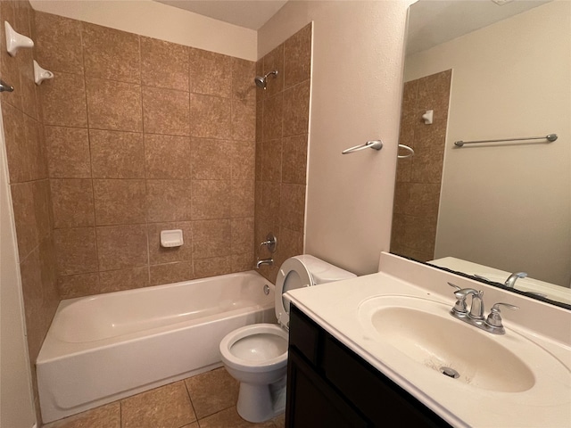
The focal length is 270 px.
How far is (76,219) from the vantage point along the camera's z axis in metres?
1.85

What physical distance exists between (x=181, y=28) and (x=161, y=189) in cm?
118

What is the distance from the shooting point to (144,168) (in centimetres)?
200

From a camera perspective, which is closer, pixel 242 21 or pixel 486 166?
pixel 486 166

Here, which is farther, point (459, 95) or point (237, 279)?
point (237, 279)

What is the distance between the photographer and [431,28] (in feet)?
3.45

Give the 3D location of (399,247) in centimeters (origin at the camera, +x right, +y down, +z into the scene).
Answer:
(50, 15, 121)

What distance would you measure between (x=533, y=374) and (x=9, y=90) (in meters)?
1.92

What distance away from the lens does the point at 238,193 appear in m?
2.37

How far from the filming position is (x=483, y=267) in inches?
36.6

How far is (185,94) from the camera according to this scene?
2053 mm

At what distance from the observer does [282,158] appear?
77.4 inches

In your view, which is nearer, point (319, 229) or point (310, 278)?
point (310, 278)

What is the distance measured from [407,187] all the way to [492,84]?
44cm

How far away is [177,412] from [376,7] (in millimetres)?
2256

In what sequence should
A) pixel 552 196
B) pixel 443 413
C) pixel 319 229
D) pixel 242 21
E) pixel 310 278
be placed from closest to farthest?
pixel 443 413 → pixel 552 196 → pixel 310 278 → pixel 319 229 → pixel 242 21

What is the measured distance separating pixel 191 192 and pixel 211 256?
57 centimetres

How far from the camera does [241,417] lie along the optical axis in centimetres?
149

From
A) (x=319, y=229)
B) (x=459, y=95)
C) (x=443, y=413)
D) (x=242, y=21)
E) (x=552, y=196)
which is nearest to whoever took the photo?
(x=443, y=413)

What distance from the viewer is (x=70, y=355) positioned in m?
1.41

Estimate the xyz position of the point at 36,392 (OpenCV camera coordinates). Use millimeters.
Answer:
(-1221, 876, 1342)

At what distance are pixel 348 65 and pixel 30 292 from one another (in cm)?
189

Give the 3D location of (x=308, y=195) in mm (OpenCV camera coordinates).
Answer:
(144, -116, 1737)
